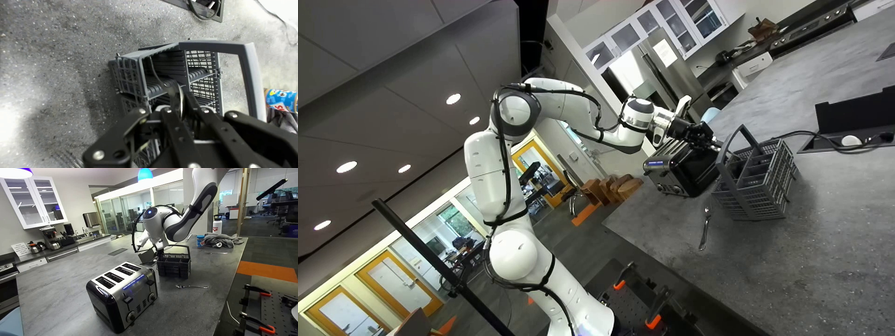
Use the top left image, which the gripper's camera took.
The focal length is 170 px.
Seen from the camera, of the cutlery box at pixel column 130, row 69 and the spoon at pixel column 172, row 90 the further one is the cutlery box.
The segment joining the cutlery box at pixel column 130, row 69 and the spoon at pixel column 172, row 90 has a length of 92 mm.
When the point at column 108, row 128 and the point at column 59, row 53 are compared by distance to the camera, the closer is the point at column 59, row 53.
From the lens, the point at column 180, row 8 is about 390 mm away.
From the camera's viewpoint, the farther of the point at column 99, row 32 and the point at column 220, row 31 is the point at column 220, row 31.
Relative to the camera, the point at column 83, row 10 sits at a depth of 276 mm.
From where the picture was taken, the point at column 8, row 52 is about 229 mm away.
